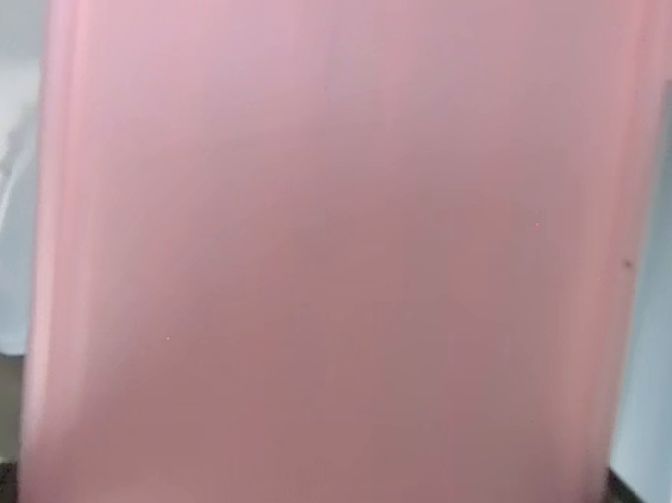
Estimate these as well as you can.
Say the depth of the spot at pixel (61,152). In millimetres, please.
75

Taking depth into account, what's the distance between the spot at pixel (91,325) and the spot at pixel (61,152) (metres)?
0.020

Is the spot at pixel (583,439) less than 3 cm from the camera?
No

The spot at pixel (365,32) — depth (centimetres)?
7.2

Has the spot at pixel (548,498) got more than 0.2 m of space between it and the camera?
No

